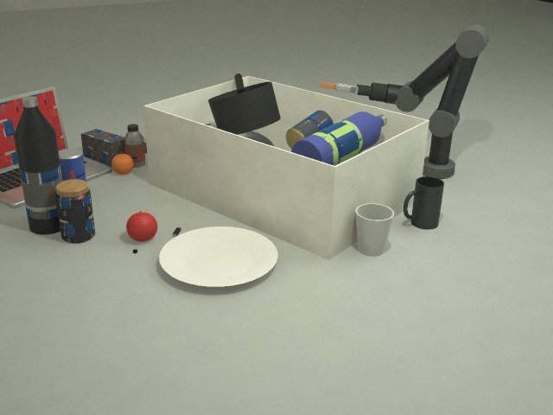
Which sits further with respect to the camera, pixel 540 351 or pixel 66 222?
pixel 66 222

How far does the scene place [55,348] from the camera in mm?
1143

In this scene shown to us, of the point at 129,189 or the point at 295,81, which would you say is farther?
the point at 295,81

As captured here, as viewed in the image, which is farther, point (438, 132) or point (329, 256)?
point (438, 132)

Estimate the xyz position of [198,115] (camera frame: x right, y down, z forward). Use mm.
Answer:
(-219, -258, 1832)

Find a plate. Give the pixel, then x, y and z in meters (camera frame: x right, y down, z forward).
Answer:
[218, 256], at (-0.127, 0.107, 1.428)

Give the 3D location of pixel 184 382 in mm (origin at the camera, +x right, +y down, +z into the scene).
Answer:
(-151, 287, 1072)

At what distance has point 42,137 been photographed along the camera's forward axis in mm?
1416

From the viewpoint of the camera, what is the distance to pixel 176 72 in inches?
110.84

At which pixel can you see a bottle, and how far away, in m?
[38,168], 1.437 m

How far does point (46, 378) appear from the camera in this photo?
1076 millimetres

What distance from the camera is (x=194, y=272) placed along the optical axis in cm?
136.6

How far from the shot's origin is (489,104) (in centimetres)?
248.1

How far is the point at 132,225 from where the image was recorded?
1.45 m

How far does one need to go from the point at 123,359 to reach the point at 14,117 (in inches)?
38.00

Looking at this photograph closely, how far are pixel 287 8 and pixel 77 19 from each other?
1.34 m

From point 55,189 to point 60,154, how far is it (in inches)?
7.01

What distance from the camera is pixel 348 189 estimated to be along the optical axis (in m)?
1.40

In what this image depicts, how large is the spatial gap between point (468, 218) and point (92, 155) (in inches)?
41.95
